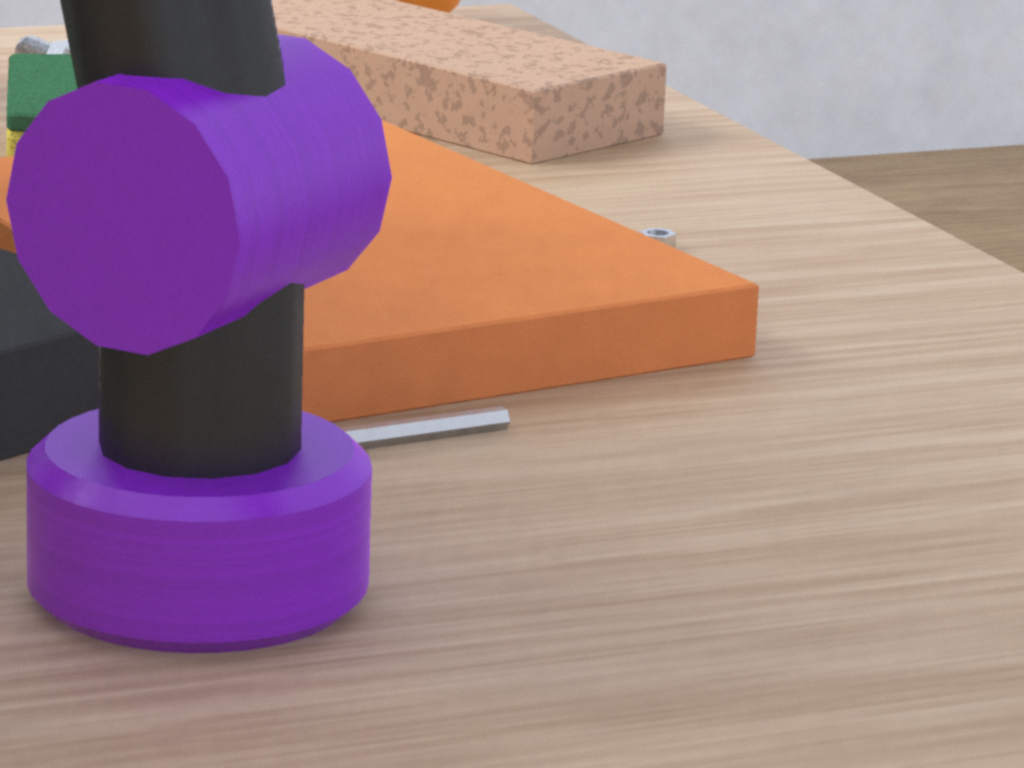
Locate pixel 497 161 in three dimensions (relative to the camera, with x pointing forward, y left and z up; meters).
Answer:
(1.157, 0.005, 0.073)

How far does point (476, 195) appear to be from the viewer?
1032 millimetres

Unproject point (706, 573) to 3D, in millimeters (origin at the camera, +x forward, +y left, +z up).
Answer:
(800, -44, -43)

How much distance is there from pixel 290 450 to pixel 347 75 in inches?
3.21

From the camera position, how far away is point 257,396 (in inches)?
29.25

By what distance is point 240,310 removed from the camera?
73.0 cm

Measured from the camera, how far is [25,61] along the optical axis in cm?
114.9

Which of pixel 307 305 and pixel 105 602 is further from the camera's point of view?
pixel 307 305

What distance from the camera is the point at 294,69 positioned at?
0.75 m

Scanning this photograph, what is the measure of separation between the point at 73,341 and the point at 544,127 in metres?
0.32

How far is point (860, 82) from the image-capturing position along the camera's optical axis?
4760mm

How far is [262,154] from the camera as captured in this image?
0.72m

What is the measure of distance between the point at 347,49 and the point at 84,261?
48.4 centimetres

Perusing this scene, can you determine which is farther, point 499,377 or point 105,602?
point 499,377

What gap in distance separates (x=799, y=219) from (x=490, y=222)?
0.14 m

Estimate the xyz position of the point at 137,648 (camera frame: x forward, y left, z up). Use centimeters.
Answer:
(74.5, 7.9, -5.6)

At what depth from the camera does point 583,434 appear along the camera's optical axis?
892 millimetres

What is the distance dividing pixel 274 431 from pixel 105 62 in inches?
3.42

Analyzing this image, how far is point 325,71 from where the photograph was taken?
0.75m

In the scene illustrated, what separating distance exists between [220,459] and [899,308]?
320 millimetres
